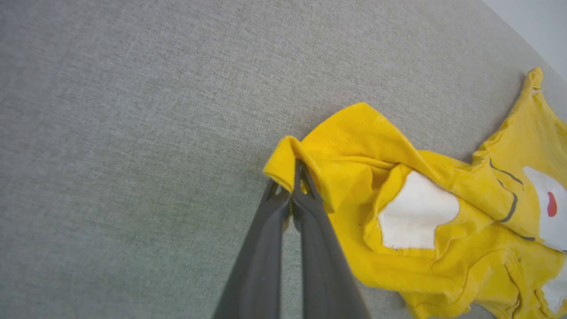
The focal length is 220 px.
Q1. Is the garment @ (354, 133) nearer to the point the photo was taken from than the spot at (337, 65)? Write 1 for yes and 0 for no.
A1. 1

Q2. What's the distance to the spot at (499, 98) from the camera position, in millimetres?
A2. 233

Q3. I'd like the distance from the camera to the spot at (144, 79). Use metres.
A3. 0.117

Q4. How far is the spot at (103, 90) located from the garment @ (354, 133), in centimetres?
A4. 14.3

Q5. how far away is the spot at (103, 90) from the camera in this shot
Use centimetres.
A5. 11.1

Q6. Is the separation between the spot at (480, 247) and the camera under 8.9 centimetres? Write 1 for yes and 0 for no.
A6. 0

